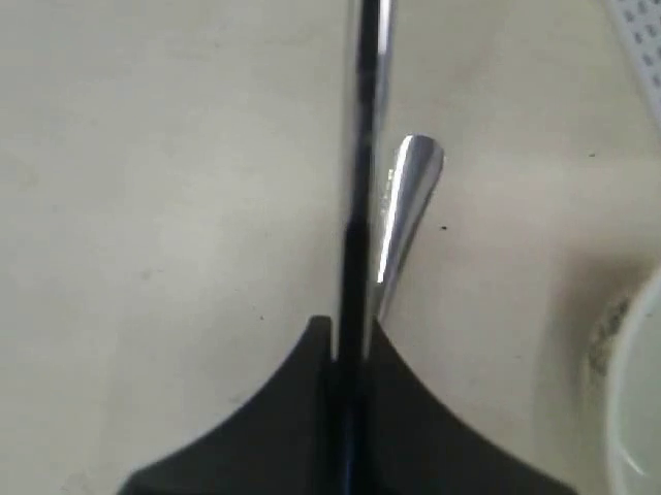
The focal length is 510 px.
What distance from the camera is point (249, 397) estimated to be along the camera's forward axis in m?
0.186

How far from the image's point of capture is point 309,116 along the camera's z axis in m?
0.191

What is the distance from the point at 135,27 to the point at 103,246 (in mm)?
82

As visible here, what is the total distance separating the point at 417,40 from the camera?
7.62 inches

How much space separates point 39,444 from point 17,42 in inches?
5.73

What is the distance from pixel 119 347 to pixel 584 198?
0.180 m

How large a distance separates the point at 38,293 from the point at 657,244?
0.228 metres

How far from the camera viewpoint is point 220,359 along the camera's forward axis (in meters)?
0.186

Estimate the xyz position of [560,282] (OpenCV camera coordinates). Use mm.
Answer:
(86, 21, 191)

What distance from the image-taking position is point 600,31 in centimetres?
19.6

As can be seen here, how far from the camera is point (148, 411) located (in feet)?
0.605

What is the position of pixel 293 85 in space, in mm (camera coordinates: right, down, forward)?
(-13, -53, 191)

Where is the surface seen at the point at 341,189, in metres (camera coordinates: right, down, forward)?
(0.004, -0.014, 0.190)

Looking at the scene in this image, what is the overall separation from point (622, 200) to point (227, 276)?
0.493ft

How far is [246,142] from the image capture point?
18.9 cm

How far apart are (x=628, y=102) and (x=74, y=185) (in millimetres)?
209

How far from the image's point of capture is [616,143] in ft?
0.638

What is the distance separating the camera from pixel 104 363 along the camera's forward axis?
18.4 cm
